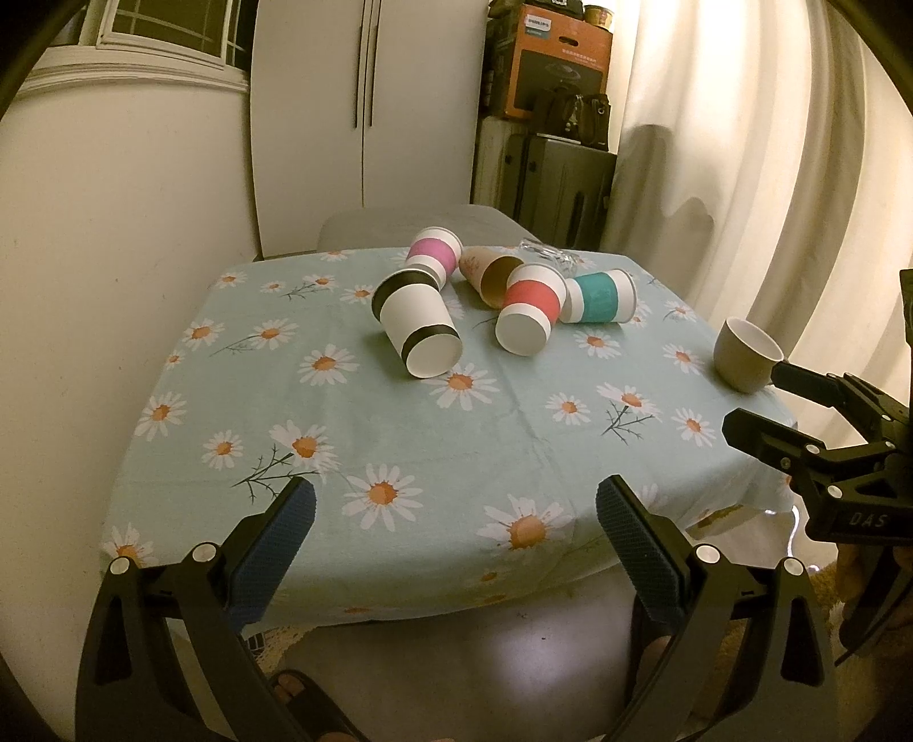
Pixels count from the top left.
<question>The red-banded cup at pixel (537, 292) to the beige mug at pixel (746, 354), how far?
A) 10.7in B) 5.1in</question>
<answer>A) 10.7in</answer>
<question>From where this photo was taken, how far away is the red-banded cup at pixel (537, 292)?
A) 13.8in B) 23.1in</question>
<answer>A) 13.8in</answer>
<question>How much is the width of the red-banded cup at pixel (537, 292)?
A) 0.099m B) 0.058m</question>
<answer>B) 0.058m</answer>
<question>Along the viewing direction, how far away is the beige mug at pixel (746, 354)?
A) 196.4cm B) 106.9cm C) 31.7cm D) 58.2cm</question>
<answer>C) 31.7cm</answer>
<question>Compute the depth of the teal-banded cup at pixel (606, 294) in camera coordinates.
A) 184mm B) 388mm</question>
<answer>B) 388mm</answer>
